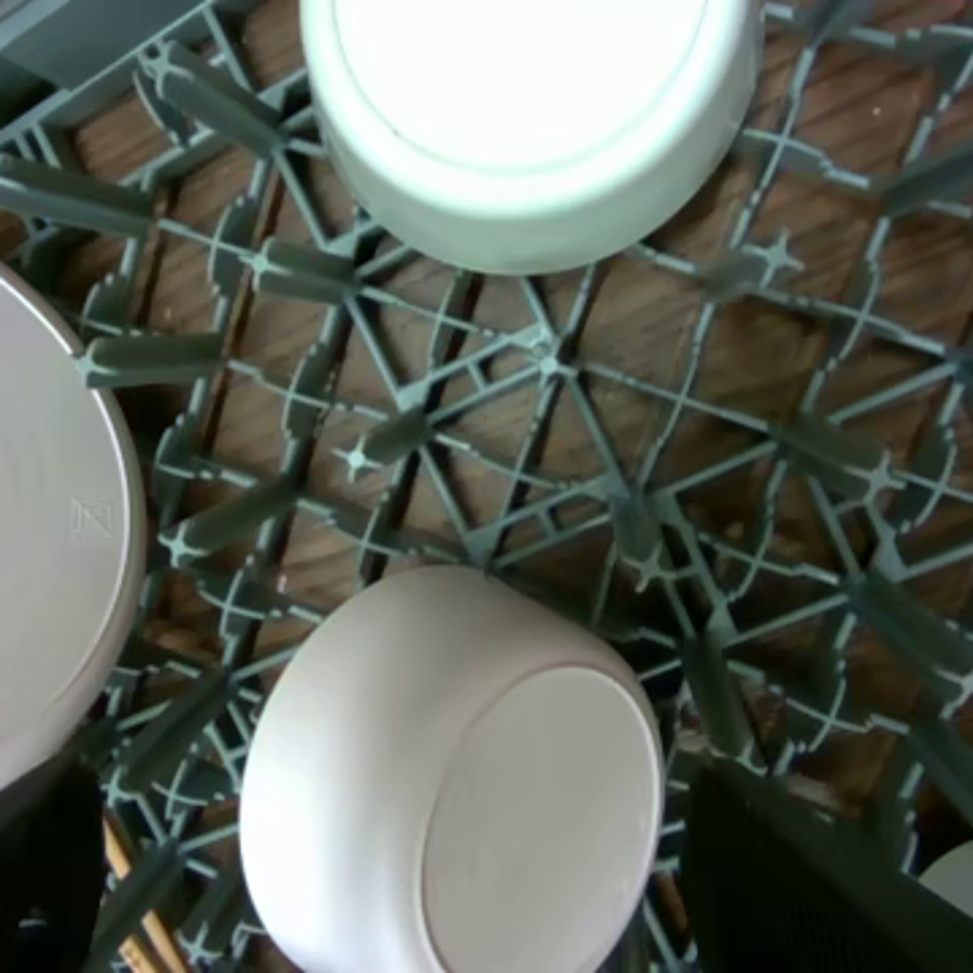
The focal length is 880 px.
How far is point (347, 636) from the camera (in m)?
0.220
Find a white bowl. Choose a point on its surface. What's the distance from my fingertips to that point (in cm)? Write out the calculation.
Where the fingertips would meet: pixel (387, 805), depth: about 9.5 cm
White bowl: pixel (455, 782), depth: about 19.3 cm
Ahead = object depth - fingertip depth = 19.3 - 9.5 = 9.8 cm
Right of the fingertips: about 1.5 cm
Down from the fingertips: about 3.1 cm
Straight-line distance = sqrt(ahead^2 + right^2 + down^2) = sqrt(9.8^2 + 1.5^2 + 3.1^2) = 10.4 cm
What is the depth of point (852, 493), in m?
0.195
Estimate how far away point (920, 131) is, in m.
0.246
